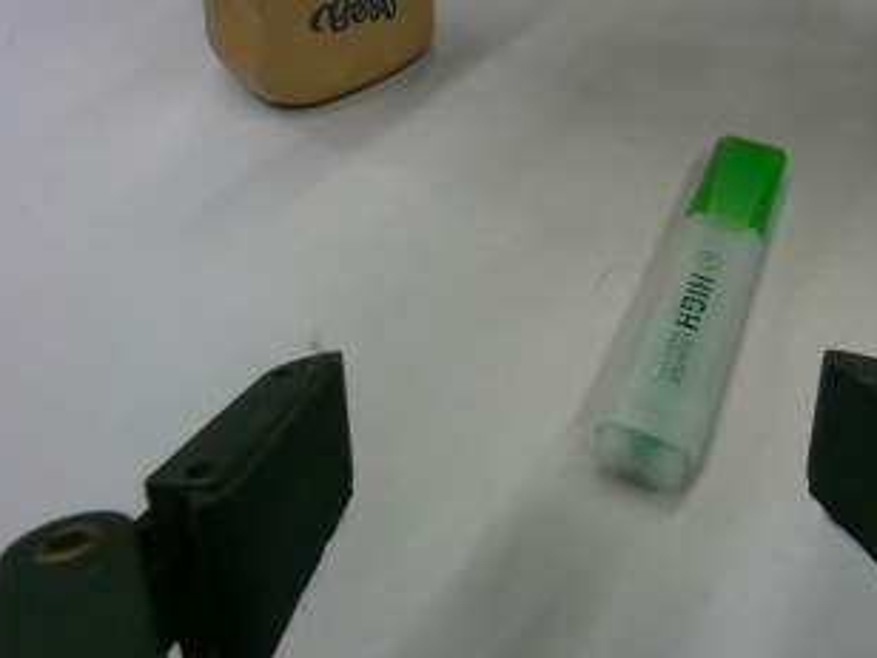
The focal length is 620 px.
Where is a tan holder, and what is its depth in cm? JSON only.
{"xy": [320, 44], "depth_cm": 20.7}
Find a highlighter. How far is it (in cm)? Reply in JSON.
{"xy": [699, 306], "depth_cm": 16.0}
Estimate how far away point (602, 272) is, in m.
0.19
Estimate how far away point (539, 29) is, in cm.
25.9
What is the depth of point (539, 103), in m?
0.23
